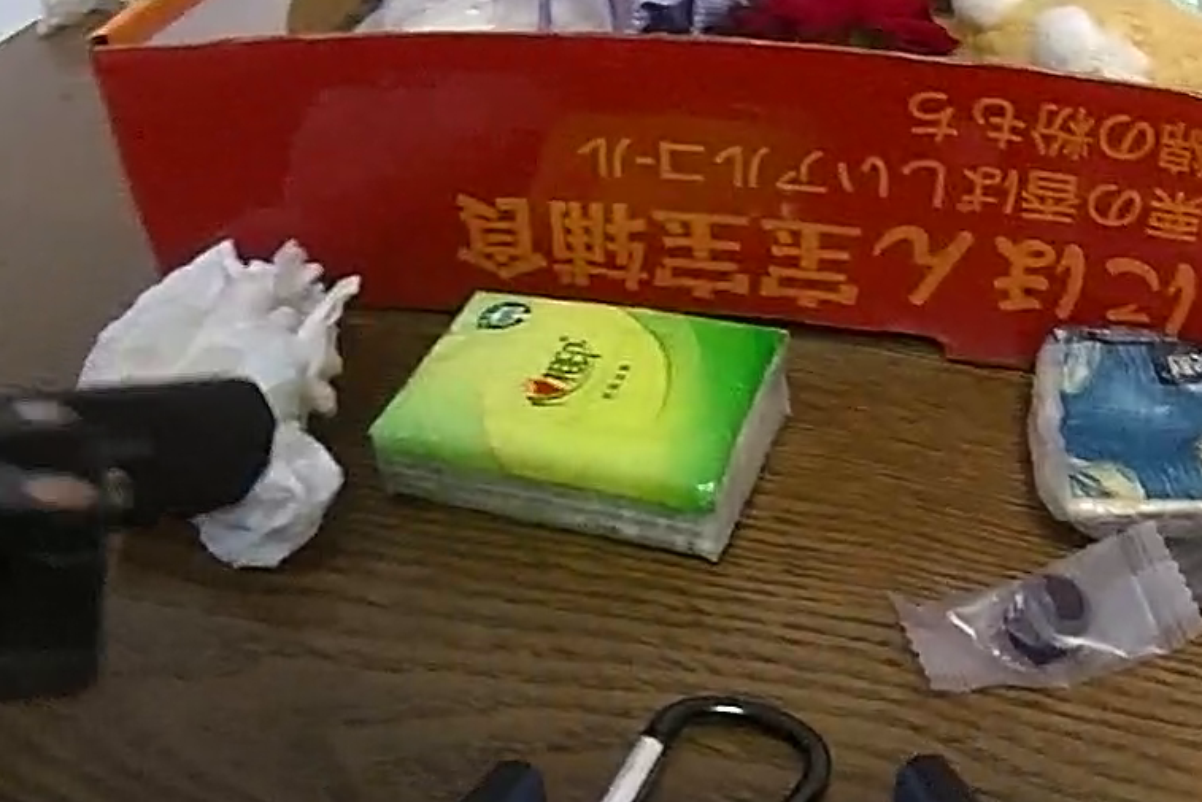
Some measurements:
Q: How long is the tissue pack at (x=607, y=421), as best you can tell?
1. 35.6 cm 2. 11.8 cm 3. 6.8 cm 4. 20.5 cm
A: 3
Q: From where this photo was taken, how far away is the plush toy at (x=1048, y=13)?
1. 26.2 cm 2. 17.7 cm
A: 1
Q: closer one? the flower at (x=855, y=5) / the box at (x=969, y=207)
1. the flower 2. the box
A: 2
